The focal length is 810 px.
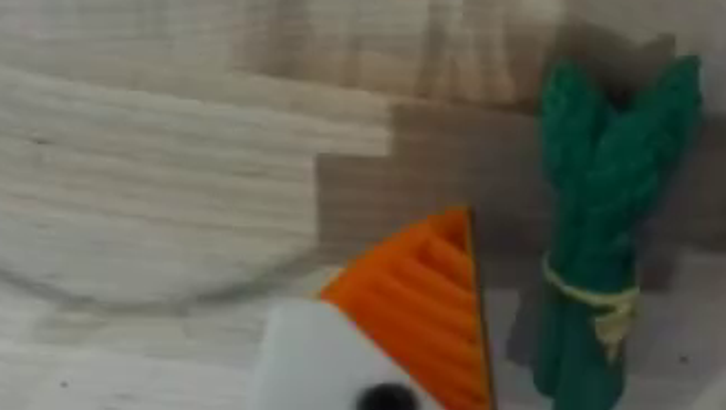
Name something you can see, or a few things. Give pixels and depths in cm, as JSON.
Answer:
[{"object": "vegetable", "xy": [605, 251], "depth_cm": 17.6}]

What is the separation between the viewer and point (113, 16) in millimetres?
182

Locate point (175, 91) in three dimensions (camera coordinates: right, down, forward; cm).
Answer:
(-4.2, -2.6, 19.0)

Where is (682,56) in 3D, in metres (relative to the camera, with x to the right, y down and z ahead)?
(0.071, -0.033, 0.174)

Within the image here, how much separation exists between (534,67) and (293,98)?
5.6 cm

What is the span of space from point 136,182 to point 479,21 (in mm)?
92

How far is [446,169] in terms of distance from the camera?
194 millimetres

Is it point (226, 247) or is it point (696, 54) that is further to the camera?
point (226, 247)

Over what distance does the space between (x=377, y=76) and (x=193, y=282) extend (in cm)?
7.7

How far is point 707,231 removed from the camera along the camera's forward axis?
0.646 feet

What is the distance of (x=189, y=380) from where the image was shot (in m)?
0.238

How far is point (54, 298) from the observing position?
22.5cm

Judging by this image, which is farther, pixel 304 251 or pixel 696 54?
pixel 304 251

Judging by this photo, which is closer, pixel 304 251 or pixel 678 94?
pixel 678 94

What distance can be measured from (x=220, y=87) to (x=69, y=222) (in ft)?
0.187

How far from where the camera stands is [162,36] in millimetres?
183

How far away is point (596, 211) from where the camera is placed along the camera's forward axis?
0.170 m

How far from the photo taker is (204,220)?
0.208m
